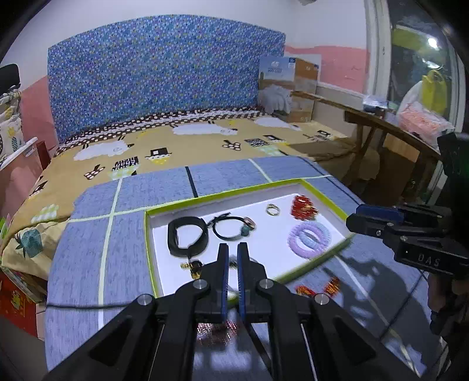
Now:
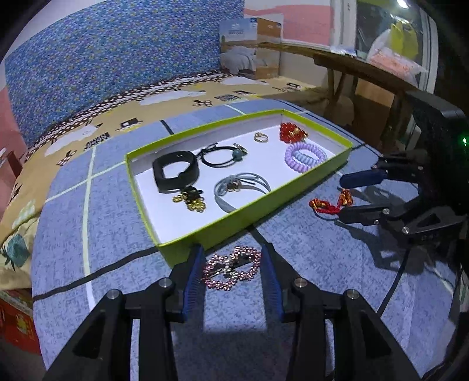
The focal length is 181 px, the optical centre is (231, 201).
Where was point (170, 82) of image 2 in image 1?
[205, 112]
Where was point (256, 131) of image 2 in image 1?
[270, 200]
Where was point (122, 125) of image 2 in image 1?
[152, 153]
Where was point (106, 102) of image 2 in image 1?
[142, 119]
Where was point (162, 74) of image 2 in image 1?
[199, 102]
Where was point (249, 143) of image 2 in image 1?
[261, 215]
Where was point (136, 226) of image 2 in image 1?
[146, 278]
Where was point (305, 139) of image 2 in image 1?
[315, 216]
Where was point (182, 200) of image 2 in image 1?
[188, 268]
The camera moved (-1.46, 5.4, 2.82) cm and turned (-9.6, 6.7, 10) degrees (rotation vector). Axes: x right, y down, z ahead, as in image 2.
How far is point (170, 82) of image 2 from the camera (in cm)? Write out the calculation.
Same point in image 1: (205, 112)
Lens distortion: too large to triangulate
Depth: about 103.0 cm
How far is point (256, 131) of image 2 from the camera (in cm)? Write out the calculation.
Same point in image 1: (270, 200)
Lens distortion: too large to triangulate
Depth: about 28.8 cm
